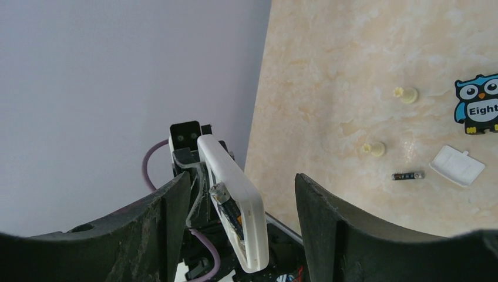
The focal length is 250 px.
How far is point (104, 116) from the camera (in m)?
0.590
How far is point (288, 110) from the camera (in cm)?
60.9
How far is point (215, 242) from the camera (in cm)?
34.9
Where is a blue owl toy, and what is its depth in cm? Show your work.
Pixel: (476, 110)
Edges: (475, 77), (475, 134)
Span in the image = 134 - 77 = 57 px
Real span ≈ 6.8 cm
Depth = focal length × real span / span in the image = 250 × 6.8 / 57 = 29.8 cm
